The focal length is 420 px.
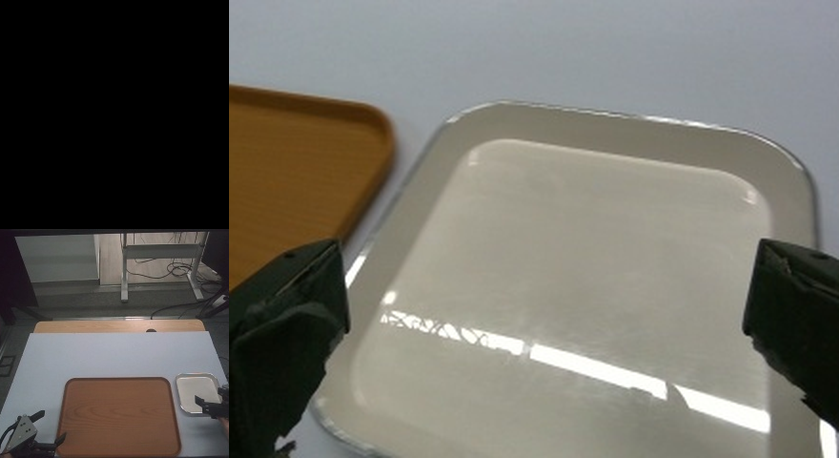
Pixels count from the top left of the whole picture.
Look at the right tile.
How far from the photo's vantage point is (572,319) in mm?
151

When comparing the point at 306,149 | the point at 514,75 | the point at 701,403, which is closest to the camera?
the point at 701,403

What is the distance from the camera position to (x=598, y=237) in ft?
0.555

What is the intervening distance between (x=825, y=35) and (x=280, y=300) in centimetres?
28.3

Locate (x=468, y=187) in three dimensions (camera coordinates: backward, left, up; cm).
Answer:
(-18.9, 3.0, 1.9)

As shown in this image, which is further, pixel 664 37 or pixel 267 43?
pixel 267 43

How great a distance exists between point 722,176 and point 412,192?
5.16 inches

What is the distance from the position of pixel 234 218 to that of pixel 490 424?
0.156 m

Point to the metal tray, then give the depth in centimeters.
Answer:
(582, 237), 17.0 centimeters

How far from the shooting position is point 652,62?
0.755ft

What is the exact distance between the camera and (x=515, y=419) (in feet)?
0.436

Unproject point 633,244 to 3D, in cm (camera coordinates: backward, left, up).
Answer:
(-16.6, -3.9, -0.6)

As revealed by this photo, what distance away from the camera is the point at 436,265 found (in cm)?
16.8

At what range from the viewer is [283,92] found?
0.226m

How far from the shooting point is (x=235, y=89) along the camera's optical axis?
0.234m

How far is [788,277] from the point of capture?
0.081m

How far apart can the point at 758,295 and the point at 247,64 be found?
0.332 metres

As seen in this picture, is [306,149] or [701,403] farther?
[306,149]
